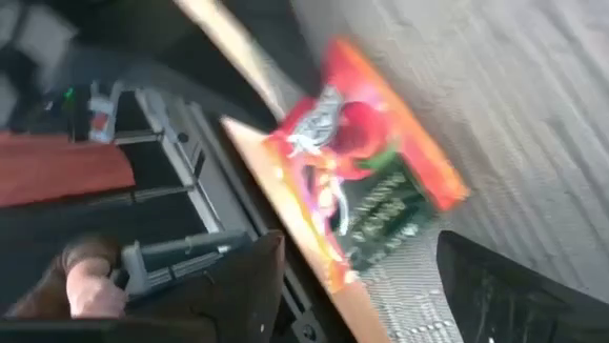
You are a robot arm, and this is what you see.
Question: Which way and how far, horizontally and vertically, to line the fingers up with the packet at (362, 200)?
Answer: 0.0 in to the left and 0.3 in up

